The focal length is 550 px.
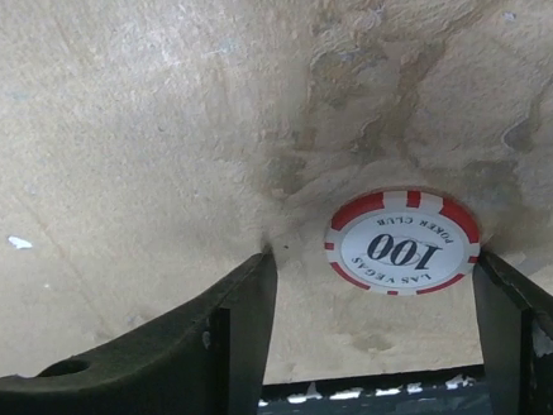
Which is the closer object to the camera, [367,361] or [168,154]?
[168,154]

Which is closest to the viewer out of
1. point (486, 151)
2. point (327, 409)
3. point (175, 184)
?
point (486, 151)

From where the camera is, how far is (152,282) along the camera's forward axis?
0.564ft

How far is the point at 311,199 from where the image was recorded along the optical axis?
0.134 meters

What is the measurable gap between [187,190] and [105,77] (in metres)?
0.033

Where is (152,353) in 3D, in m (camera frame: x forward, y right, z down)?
(0.086, -0.018, 0.022)

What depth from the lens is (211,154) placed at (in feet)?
0.422

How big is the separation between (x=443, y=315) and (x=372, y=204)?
0.055 m

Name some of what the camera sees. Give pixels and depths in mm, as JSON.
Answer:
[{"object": "table", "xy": [87, 48], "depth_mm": 113}]

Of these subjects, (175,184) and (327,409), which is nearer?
(175,184)

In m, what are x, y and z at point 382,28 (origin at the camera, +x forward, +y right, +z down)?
(0.098, 0.019, -0.032)

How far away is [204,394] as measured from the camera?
0.305 feet

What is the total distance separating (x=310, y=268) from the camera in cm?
15.6

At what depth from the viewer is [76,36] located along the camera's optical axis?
111 millimetres

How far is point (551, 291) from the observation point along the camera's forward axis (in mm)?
147

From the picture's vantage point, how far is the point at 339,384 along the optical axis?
20.7cm

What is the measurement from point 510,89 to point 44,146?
0.337ft
